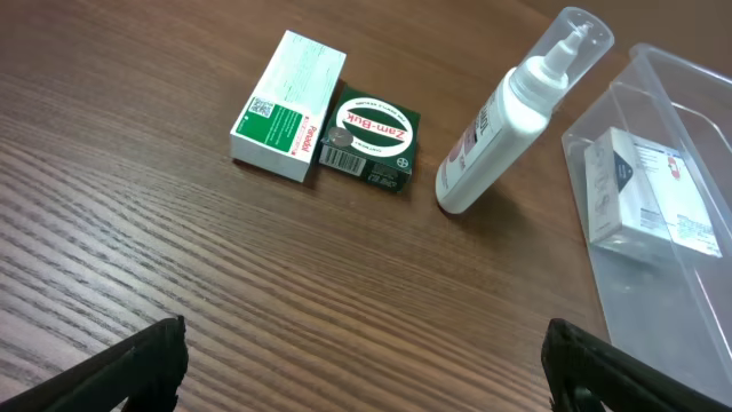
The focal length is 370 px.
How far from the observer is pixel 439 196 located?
0.883 ft

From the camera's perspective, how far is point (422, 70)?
0.361 metres

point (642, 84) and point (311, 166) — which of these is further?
point (642, 84)

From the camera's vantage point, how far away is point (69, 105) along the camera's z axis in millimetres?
229

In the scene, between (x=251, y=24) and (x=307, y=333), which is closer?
(x=307, y=333)

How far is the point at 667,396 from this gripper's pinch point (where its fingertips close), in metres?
0.061

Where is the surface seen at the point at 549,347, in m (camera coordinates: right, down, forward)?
(0.046, 0.035, 0.092)

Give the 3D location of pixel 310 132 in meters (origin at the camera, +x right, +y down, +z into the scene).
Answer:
(-0.036, -0.048, 0.241)

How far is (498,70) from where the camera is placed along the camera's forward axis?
1.323 ft

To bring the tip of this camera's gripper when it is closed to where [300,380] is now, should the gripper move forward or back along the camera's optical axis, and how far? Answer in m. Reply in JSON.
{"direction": "forward", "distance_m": 0.093}

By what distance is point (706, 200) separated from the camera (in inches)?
7.89

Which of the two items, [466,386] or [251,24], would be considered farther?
[251,24]

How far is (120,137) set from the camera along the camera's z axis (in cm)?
22.8

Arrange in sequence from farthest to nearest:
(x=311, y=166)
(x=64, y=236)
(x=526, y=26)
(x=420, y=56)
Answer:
1. (x=526, y=26)
2. (x=420, y=56)
3. (x=311, y=166)
4. (x=64, y=236)

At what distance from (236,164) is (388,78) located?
167 mm

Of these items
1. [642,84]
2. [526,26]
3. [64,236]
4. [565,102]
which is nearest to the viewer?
[64,236]

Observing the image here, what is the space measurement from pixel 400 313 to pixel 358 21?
29.4cm

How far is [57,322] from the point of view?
0.170 metres

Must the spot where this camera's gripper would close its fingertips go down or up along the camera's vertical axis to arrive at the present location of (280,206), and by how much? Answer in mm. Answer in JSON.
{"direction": "up", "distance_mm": 34}

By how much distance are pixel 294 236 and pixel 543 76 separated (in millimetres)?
165

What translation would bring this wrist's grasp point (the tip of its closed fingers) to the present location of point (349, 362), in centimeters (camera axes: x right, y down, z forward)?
(-0.8, 5.0, 10.4)

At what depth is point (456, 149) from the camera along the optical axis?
0.819 feet

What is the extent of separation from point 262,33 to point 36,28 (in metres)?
0.154

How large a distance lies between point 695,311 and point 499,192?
143 millimetres

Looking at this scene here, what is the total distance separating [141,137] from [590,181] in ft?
1.145

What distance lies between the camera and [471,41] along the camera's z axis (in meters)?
0.420

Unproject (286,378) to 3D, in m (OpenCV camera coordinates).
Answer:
(-0.040, 0.087, 0.187)
